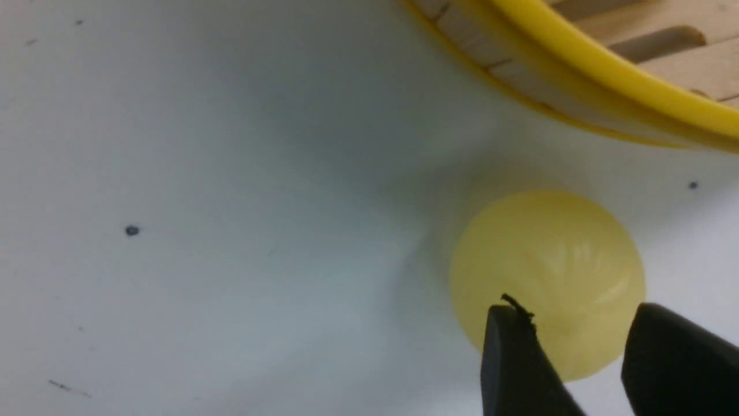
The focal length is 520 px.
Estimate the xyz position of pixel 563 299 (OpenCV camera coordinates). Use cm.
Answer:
(5.1, 2.2, 13.9)

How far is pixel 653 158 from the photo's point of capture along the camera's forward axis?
164 millimetres

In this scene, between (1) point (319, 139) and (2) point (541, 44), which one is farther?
(1) point (319, 139)

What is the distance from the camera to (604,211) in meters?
0.163

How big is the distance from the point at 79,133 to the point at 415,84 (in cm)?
10.3

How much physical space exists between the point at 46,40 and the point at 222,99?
5.3 centimetres

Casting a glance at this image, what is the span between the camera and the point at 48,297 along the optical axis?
169mm

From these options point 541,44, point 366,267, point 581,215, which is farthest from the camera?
point 366,267

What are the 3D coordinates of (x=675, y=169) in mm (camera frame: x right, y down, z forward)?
(95, -14, 165)

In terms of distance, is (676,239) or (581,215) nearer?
(581,215)

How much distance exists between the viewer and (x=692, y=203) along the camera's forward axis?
16.8 cm

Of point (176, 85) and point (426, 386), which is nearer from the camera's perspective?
point (176, 85)

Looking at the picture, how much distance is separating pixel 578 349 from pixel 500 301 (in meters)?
0.023

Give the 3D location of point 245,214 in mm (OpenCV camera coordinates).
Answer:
(-40, 0, 165)

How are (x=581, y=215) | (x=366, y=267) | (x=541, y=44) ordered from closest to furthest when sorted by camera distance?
(x=541, y=44) < (x=581, y=215) < (x=366, y=267)

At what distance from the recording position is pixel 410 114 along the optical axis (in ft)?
0.525

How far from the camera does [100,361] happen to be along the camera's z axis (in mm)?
174

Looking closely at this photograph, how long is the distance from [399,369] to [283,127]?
3.51 inches

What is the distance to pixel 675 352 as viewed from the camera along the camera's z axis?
0.317 ft

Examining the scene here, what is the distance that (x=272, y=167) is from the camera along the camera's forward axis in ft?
0.532

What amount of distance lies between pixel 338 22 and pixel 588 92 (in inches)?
3.09

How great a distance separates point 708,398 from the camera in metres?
0.087

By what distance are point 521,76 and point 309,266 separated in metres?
0.087
